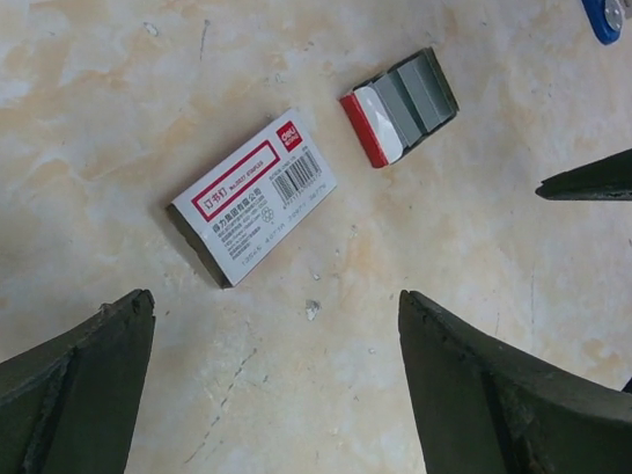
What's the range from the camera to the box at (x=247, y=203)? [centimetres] 19
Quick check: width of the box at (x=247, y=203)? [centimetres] 4
